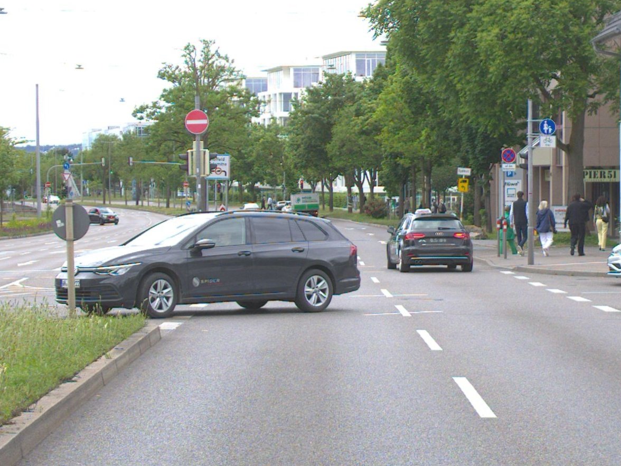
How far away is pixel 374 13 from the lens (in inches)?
2493

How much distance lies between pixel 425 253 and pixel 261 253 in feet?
55.9

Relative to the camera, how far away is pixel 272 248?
25.6 meters

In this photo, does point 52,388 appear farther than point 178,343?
No

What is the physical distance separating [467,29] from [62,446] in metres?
51.4

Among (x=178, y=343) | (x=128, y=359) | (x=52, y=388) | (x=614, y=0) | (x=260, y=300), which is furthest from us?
(x=614, y=0)

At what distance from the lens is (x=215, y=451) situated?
1130 centimetres

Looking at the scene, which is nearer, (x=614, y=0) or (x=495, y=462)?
(x=495, y=462)

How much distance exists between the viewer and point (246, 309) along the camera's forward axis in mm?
26891

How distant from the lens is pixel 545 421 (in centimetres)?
1309

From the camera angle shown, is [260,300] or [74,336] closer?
[74,336]

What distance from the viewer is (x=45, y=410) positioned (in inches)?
477

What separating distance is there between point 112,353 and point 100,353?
148mm

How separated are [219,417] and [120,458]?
2115mm

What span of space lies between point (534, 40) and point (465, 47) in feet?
13.1

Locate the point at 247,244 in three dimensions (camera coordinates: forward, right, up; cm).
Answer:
(2511, -88, -17)

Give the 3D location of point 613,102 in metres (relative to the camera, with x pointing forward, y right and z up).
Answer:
(60.32, 10.14, 4.32)

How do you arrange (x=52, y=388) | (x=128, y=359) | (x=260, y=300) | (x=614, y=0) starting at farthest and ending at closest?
1. (x=614, y=0)
2. (x=260, y=300)
3. (x=128, y=359)
4. (x=52, y=388)

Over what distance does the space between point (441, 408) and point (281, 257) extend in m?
11.9

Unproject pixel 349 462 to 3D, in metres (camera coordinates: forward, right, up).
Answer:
(10.92, 0.24, -1.37)

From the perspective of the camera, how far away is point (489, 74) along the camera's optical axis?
60150 millimetres

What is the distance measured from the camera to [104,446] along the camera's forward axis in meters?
11.5

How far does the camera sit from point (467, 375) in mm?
16380
